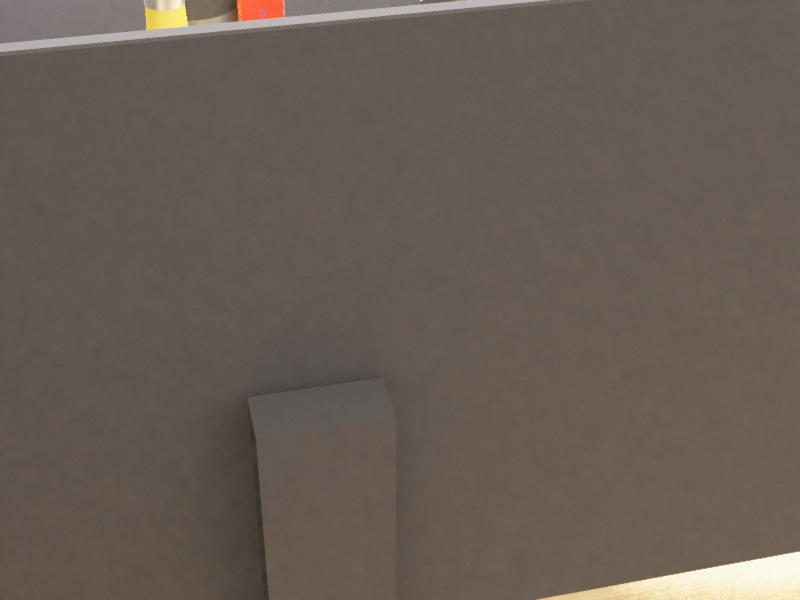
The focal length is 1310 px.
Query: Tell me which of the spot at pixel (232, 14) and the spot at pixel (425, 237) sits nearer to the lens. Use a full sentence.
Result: Of the spot at pixel (232, 14) and the spot at pixel (425, 237), the camera is closer to the spot at pixel (425, 237).
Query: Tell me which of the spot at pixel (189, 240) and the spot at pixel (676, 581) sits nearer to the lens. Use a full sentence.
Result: Of the spot at pixel (189, 240) and the spot at pixel (676, 581), the camera is closer to the spot at pixel (189, 240).
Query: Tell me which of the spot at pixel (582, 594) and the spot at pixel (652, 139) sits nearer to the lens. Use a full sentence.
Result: Of the spot at pixel (582, 594) and the spot at pixel (652, 139), the camera is closer to the spot at pixel (652, 139).
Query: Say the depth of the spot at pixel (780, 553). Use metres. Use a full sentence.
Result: In this image, the depth of the spot at pixel (780, 553) is roughly 0.664 meters.
